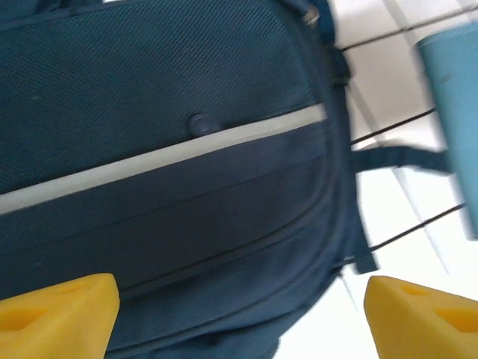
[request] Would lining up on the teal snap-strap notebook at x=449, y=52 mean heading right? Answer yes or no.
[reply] yes
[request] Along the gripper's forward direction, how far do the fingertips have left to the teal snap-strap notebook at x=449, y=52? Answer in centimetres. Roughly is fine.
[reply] ~9 centimetres
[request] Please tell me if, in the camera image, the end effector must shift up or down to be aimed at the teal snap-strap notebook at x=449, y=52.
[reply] up
